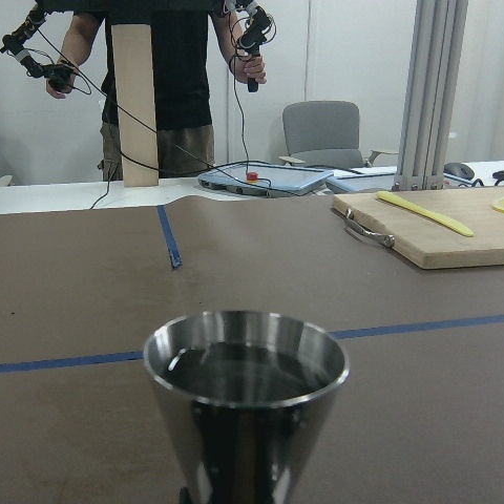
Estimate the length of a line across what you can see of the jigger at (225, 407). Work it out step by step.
Physical span ≈ 6.2 cm
Edges: (159, 407), (330, 407)
Span in the image = 330 - 159 = 171 px
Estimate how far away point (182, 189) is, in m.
1.27
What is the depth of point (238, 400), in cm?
20.4
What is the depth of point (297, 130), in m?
2.47
